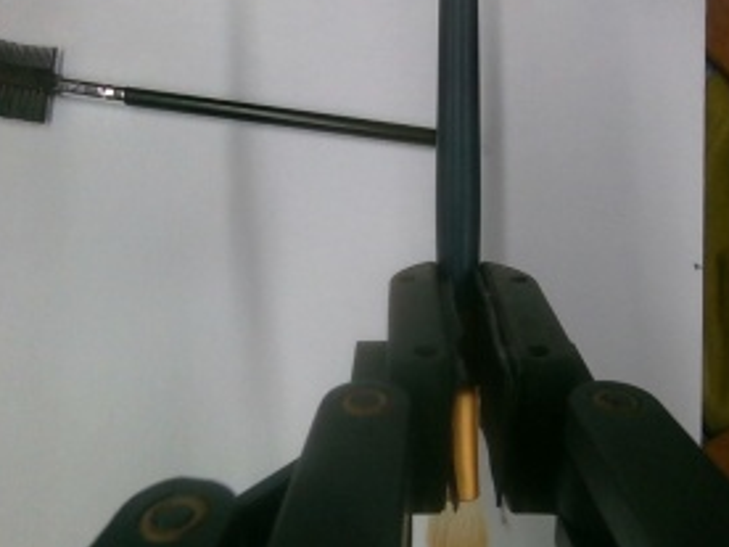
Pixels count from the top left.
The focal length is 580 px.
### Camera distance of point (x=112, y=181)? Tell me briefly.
Approximately 189 millimeters.

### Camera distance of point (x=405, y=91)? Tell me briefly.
Approximately 192 millimeters.

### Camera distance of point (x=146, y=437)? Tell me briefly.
Approximately 183 millimeters.

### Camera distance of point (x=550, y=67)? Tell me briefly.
Approximately 192 millimeters.

